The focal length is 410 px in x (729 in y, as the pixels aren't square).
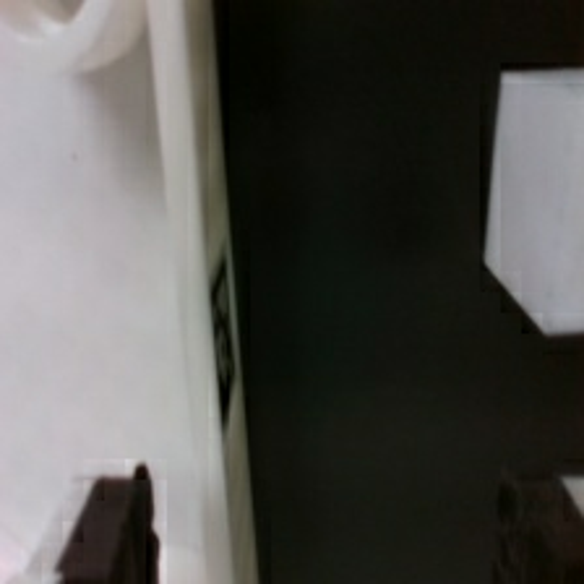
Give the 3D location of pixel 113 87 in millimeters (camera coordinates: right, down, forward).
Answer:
(-48, -30, 110)

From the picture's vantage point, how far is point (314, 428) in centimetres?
14.9

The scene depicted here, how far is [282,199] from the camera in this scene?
134 millimetres

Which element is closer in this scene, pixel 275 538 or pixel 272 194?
pixel 272 194

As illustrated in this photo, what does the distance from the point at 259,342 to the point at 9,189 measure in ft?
0.251

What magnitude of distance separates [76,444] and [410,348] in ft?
0.361

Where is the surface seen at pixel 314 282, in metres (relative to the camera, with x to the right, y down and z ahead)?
(0.006, -0.001, 0.139)

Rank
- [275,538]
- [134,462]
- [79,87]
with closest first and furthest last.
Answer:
1. [79,87]
2. [134,462]
3. [275,538]

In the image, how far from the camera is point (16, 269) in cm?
11.6

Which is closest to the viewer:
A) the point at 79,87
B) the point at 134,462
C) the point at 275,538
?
the point at 79,87

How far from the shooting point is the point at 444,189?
132 mm

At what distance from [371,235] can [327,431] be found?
1.70 inches

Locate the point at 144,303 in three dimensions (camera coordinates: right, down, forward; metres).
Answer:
(-0.044, 0.003, 0.119)

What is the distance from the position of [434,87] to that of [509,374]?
57mm

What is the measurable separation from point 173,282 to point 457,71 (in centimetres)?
9.0

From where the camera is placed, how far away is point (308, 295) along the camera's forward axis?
5.50 inches

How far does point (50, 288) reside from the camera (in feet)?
0.388

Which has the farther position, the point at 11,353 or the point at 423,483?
the point at 423,483

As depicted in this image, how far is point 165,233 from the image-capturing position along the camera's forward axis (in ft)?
0.381

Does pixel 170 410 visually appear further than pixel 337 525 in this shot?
No

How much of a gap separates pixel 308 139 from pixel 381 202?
2.7cm

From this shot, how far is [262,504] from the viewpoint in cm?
15.4

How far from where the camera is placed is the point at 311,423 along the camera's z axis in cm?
14.8
